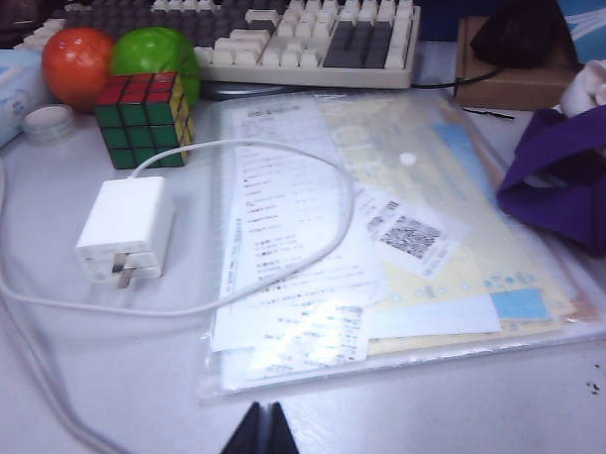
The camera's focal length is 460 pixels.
### closer one? the spot at 46,272 / the spot at 248,312
Answer in a sentence.
Of the spot at 46,272 and the spot at 248,312, the lower depth value goes to the spot at 248,312.

### Taking 27cm as the threshold, is the spot at 58,447 beyond it from the camera? (Y/N)
N

### What's the depth of the spot at 259,272 in this frame? (in cm) Answer in a sentence.
The distance between the lens and the spot at 259,272 is 27.2cm.

### closer to camera: the spot at 6,175 or the spot at 94,445? Answer in a sentence.
Between the spot at 94,445 and the spot at 6,175, the nearer to the camera turns out to be the spot at 94,445.

### So how far away from us is the spot at 231,148 in this picture? (in cm) Answer in a sentence.
By my estimate, the spot at 231,148 is 38.4cm from the camera.

